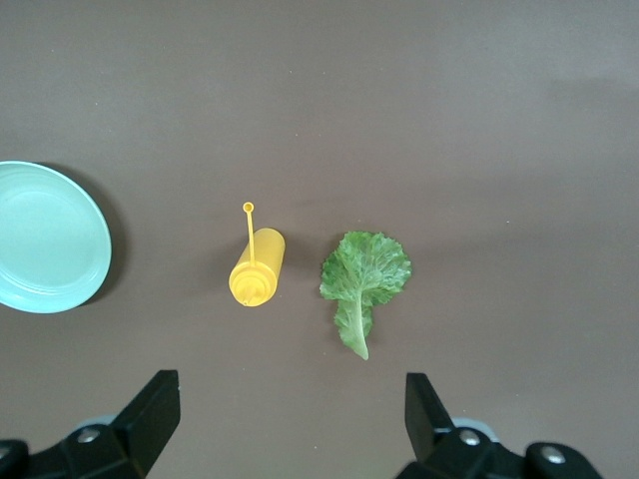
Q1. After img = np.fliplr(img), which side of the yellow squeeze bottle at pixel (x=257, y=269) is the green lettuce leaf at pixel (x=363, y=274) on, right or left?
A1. left

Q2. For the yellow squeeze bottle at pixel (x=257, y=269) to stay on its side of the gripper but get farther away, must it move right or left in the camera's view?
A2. left

